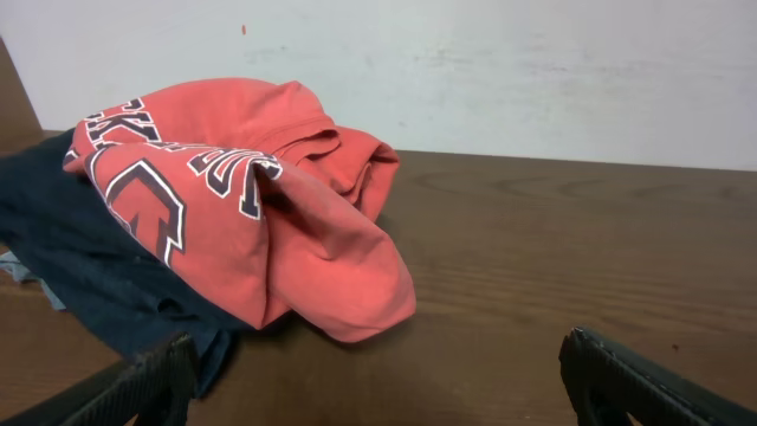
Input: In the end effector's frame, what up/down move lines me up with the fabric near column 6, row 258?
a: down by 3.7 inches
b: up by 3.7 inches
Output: a: down by 3.7 inches
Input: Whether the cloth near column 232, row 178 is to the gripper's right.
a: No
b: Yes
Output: a: No
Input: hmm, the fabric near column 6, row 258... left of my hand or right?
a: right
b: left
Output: b: left
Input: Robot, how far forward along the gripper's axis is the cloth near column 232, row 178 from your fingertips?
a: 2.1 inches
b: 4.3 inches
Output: b: 4.3 inches
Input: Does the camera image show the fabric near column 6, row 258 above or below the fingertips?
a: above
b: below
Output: a: above
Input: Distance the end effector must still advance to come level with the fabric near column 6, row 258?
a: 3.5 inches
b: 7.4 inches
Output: b: 7.4 inches
